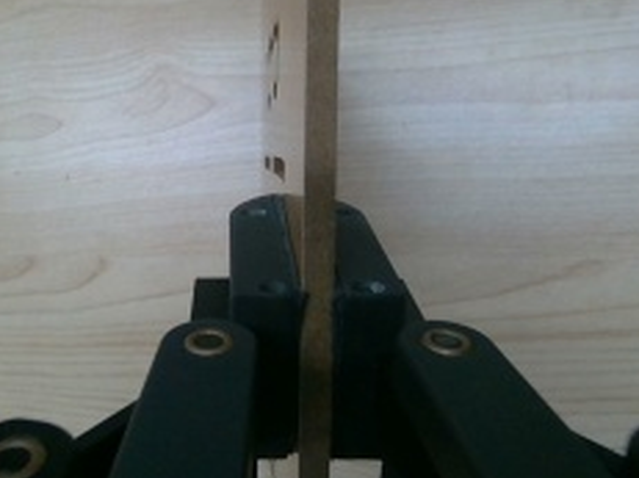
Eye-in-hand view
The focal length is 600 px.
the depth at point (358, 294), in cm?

Close to 8.1 cm.

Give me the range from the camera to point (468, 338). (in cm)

7.9 cm.

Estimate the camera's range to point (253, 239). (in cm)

About 9.6 cm from the camera.

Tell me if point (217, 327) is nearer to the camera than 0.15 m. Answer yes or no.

Yes

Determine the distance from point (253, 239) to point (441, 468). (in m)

Somewhere around 0.046 m.

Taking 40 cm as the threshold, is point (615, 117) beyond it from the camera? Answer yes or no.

No

